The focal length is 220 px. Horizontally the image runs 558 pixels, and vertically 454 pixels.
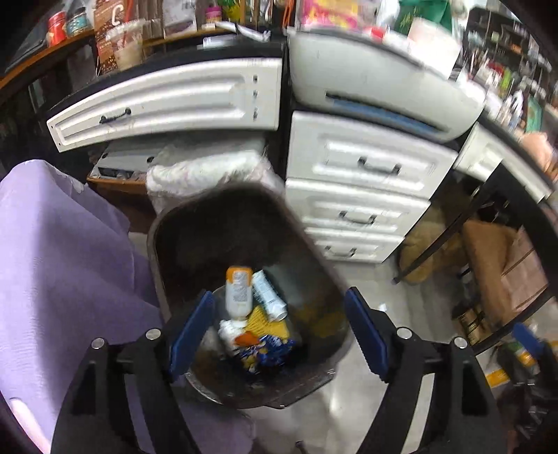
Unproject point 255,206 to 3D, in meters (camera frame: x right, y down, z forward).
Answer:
(-0.040, -0.048, 0.358)

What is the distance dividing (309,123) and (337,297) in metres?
0.326

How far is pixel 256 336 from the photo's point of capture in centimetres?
44.7

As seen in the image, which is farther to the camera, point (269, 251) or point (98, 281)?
point (269, 251)

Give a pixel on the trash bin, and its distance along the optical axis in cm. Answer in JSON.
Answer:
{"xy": [195, 223], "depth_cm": 34.5}

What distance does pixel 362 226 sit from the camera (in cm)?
61.8

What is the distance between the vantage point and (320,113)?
369 millimetres

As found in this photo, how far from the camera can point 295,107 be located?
1.193 ft

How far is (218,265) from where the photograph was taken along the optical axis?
18.53 inches

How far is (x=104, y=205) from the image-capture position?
29.8cm

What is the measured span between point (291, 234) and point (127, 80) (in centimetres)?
48.1

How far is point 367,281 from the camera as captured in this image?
0.813 meters

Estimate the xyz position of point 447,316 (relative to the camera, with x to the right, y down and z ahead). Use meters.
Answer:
(0.785, 0.383, 0.716)

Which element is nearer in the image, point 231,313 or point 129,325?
point 129,325

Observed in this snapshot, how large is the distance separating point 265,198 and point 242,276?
0.211 meters

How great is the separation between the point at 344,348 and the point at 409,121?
418 mm

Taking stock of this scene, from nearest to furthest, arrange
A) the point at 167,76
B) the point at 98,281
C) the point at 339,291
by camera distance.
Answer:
the point at 98,281, the point at 339,291, the point at 167,76

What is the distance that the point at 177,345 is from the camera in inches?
2.67

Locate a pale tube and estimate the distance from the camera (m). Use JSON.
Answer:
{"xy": [269, 297], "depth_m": 0.482}
